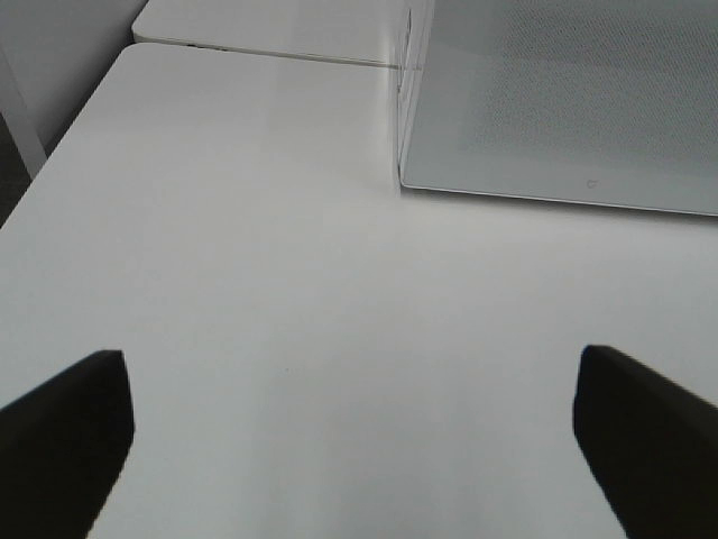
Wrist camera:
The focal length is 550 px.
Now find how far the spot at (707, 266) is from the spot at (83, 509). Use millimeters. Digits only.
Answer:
506
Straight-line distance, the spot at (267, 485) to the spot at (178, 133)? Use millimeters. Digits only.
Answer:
366
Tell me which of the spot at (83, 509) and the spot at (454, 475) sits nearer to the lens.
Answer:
spot at (83, 509)
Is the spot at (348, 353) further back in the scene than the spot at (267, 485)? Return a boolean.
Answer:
True
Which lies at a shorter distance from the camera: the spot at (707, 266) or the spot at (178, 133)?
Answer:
spot at (707, 266)
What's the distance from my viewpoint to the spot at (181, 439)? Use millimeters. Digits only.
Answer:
351
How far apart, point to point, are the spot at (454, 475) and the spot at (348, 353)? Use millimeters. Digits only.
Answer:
108
